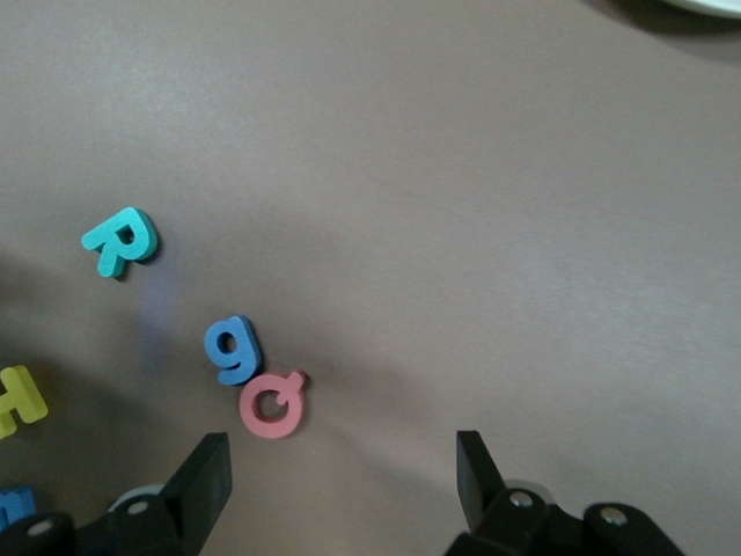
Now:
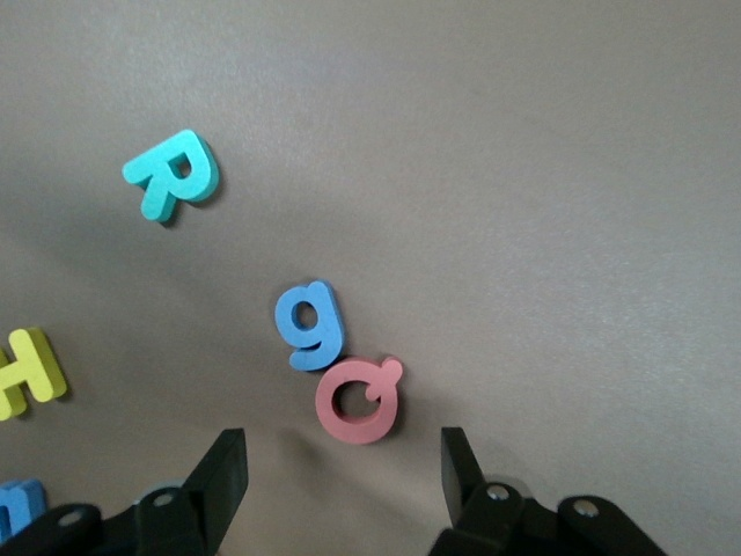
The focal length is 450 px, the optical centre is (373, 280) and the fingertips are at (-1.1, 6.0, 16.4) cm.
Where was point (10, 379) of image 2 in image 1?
[3, 407]
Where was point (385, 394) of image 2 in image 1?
[291, 399]
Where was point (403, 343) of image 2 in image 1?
[307, 355]
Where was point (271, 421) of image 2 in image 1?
[208, 425]
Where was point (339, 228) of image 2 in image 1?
[251, 273]
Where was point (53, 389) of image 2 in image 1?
[38, 413]
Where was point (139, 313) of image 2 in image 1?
[102, 349]
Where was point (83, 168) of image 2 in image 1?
[52, 238]
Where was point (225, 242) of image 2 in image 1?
[165, 290]
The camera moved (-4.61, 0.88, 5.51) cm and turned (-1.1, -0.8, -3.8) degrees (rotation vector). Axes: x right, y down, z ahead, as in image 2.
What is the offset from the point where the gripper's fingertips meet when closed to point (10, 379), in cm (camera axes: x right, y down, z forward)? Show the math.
Match in image 1: (3, 407)
Lens distortion: small
Corrected for the turn = (3, 407) rotated by (1.1, 0.8, 3.8) degrees = (8, 372)
Parallax in y = 372 - 379 = -7 px, too small to triangulate
Depth ~ 18.4 cm
Right of the camera ~ -15.0 cm
Down from the camera ~ 4.1 cm
Offset = (right, down, depth) - fingertips = (-15.0, 4.1, 18.4) - (-1.1, 6.0, 16.4) = (-13.9, -1.9, 2.0) cm
Between the fingers? no
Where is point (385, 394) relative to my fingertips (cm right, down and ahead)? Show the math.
Match in image 1: (291, 399)
Lens distortion: small
Corrected for the turn = (291, 399) rotated by (1.1, 0.8, 3.8) degrees = (290, 384)
Parallax in x = 290 - 385 = -95 px
Pixels from centre = 290 - 373 = -83 px
Depth = (focal length * move right - pixels from centre * move ahead) / parallax = (450 * (-4.61) - (-83) * 5.51) / (-95) = (-2074.5 - (-457.33)) / (-95) = -1617.17 / (-95) = 17.0 cm
Right of the camera = (x - centre x) * depth / focal length = (385 - 373) * 17.0 / 450 = 0.5 cm
Down from the camera = (y - centre y) * depth / focal length = (394 - 280) * 17.0 / 450 = 4.3 cm
Offset = (right, down, depth) - fingertips = (0.5, 4.3, 17.0) - (-1.1, 6.0, 16.4) = (1.6, -1.7, 0.6) cm
Between the fingers? maybe
